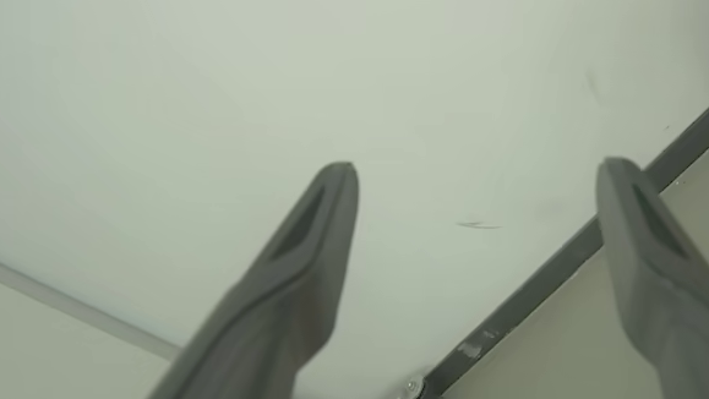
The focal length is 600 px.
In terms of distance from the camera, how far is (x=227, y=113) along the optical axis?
2.797 ft

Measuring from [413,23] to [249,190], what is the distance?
1.124ft

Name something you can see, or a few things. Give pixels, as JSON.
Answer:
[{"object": "dark baseboard", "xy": [593, 249]}]

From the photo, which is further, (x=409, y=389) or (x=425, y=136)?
(x=409, y=389)

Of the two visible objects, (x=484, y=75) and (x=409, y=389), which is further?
(x=409, y=389)

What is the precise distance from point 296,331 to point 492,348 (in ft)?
3.222

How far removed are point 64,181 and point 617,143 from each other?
792 mm

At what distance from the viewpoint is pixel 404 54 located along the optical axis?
776mm

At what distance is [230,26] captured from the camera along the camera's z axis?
788mm

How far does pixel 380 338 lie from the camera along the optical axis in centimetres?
104.1

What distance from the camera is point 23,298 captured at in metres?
1.055

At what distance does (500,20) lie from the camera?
2.421 feet

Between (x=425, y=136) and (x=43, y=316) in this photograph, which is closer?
(x=425, y=136)

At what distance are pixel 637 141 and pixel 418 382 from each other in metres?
0.561

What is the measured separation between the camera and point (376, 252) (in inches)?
37.15

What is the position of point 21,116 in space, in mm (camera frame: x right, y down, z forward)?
(-447, -113, 897)

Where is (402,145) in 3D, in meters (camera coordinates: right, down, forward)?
(0.070, -0.077, 0.846)

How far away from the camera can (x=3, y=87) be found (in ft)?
2.876
